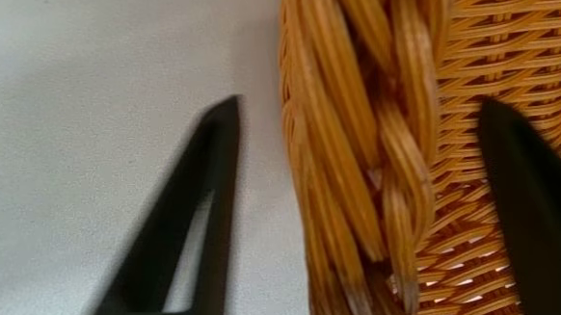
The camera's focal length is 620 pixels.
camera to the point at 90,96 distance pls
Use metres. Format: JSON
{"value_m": 0.148}
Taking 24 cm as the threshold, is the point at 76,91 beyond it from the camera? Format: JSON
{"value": false}
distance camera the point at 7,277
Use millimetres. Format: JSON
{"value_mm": 168}
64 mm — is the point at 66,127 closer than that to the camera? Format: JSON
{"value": false}
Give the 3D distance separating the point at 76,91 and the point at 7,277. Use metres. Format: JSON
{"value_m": 0.057}
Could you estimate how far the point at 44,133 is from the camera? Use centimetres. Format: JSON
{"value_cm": 14.9}
